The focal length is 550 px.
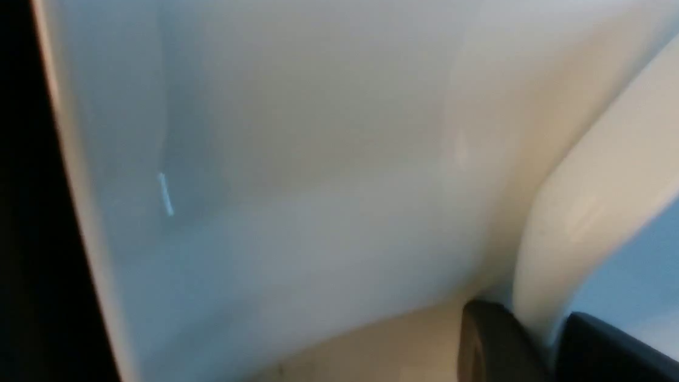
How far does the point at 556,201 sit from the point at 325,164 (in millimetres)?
51

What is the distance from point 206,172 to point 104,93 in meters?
0.021

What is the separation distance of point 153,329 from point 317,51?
60mm

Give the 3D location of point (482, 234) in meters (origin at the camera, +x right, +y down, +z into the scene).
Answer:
(0.030, 0.009, 0.117)

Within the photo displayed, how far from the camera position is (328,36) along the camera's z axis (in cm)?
9.5

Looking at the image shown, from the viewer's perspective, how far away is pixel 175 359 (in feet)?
0.351

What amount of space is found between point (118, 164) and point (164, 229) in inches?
0.56

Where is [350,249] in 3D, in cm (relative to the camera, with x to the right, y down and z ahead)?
(0.2, 1.2, 10.9)

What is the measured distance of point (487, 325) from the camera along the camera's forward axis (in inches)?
3.89

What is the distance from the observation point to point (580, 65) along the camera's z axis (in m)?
0.112

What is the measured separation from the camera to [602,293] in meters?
0.121

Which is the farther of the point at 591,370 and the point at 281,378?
the point at 281,378

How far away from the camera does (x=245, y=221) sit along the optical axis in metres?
0.103

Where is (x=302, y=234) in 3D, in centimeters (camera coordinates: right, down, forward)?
(-0.7, 0.8, 10.6)

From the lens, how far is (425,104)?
104 millimetres

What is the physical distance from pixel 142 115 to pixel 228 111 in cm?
1.4

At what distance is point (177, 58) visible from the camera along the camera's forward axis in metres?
0.090

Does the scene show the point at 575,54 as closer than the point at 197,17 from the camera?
No

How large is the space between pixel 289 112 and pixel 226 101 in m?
0.011

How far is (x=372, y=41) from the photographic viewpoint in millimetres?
98
